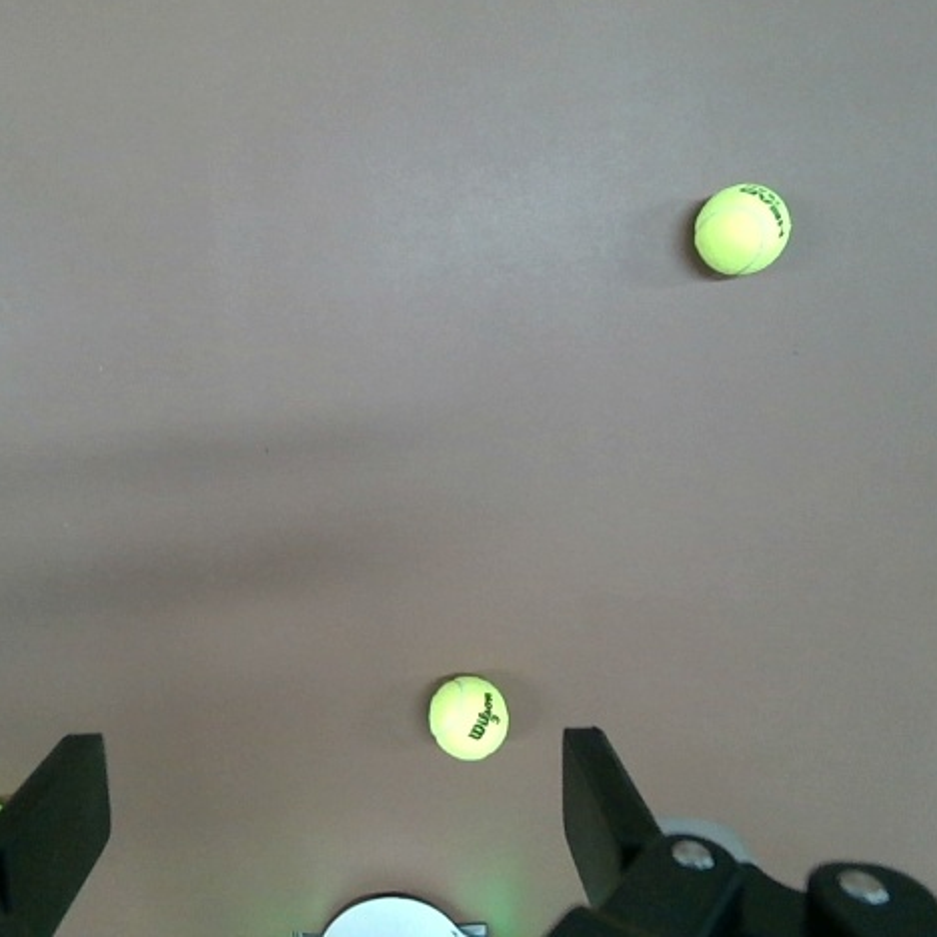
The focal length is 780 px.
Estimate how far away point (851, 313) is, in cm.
62.7
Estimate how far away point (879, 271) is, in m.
0.620
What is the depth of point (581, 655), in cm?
69.1
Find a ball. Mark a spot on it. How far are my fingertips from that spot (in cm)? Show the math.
Where the fingertips would meet: at (336, 741), depth ≈ 16.4 cm
Ball: at (745, 221), depth ≈ 55.9 cm
Forward = object depth − fingertip depth = 55.9 − 16.4 = 39.5 cm
Right of the fingertips ≈ 27.1 cm
Down from the fingertips ≈ -23.3 cm
Total distance = √(forward² + right² + down²) = √(39.5² + 27.1² + (-23.3)²) = 53.3 cm
